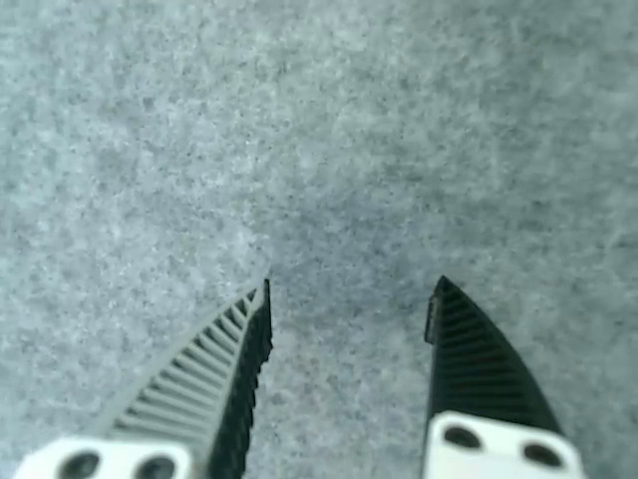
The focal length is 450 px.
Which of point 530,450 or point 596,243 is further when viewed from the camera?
point 596,243

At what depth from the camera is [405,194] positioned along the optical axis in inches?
4.56

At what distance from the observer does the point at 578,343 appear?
0.120m

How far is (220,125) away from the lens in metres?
0.117

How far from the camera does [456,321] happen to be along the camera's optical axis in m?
0.105

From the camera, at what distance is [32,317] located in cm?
13.6

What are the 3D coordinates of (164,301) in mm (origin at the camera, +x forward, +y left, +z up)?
(129, 43, -17)

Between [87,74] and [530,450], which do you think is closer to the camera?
[530,450]

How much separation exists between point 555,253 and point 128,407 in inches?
4.10

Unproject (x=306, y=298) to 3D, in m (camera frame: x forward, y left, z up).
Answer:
(0.124, 0.002, -0.016)

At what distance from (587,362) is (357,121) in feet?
0.290

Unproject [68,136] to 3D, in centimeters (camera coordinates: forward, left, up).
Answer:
(12.1, 6.6, 2.8)

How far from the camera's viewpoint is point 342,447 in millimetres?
134

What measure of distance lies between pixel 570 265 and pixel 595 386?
0.035 meters

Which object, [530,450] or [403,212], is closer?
[530,450]

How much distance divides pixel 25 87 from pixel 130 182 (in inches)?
1.45

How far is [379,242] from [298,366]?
1.69 inches

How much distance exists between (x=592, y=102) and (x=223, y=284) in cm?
10.3

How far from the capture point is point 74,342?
5.36 inches

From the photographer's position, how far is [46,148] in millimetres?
122

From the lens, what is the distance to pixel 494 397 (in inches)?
3.31
